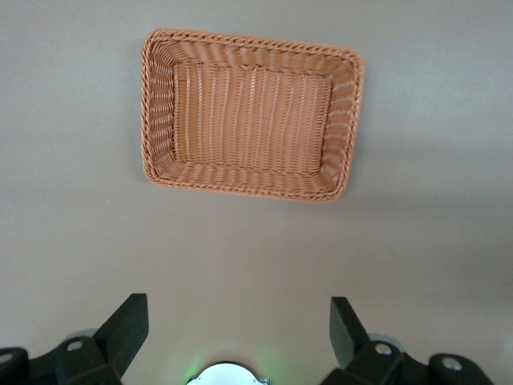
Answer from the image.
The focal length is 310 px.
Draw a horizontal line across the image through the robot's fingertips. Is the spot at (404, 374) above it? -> No.
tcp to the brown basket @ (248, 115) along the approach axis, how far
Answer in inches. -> About 15.8in, forward only.
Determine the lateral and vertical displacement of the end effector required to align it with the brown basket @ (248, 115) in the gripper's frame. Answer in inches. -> You'd move 0.3in to the left and 6.7in up.
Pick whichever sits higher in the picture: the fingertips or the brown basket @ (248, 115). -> The brown basket @ (248, 115) is higher in the picture.
